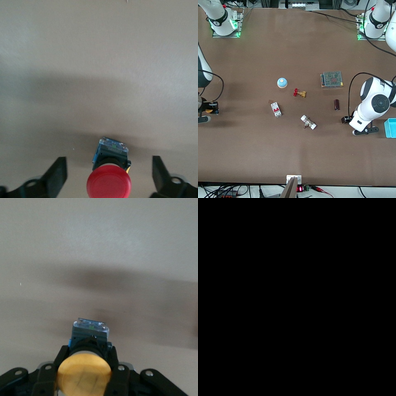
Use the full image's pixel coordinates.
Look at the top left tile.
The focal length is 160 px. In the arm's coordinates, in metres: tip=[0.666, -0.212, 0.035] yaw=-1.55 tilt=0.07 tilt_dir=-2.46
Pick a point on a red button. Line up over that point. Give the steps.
Red button: pixel (109, 183)
Spot straight below the gripper: (110, 161)
Error right in the image ≈ 0.000 m
Error up in the image ≈ -0.001 m
Image right, in the arm's axes = (cos(yaw), sin(yaw)) = (cos(-1.55), sin(-1.55)) = (0.021, -1.000)
Image up, in the arm's axes = (-sin(yaw), cos(yaw)) = (1.000, 0.021)
Move = error right × image right + error up × image up = 0.000 × (0.021, -1.000) + (-0.001) × (1.000, 0.021) = (-0.001, 0.000) m
New position = tip + move = (0.666, -0.212) + (-0.001, 0.000) = (0.665, -0.212) m
Length of the move = √((-0.001)² + 0.000²) = 0.001 m
Lined up before the move (within 0.02 m)? 0.001 < 0.02, so yes
